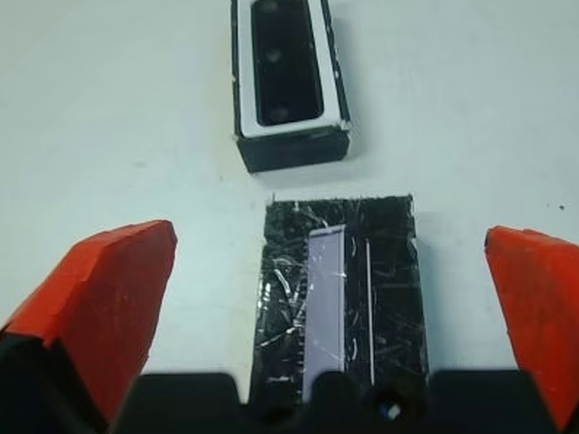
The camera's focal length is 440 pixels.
The surface at x=356, y=297 sits 14 centimetres from the camera.
In camera coordinates, the surface at x=57, y=82 has a depth of 27 centimetres.
In camera coordinates, the surface at x=257, y=207 has a depth of 20 centimetres.
The surface at x=56, y=9 sits deeper in the scene than the surface at x=245, y=356, by 14 centimetres.
The z-distance from the camera to the surface at x=35, y=380 is 7 centimetres.
From the viewpoint of this photo, the surface at x=80, y=322 is 8 centimetres away.
The surface at x=356, y=297 and the surface at x=257, y=207 sit about 8 centimetres from each other.
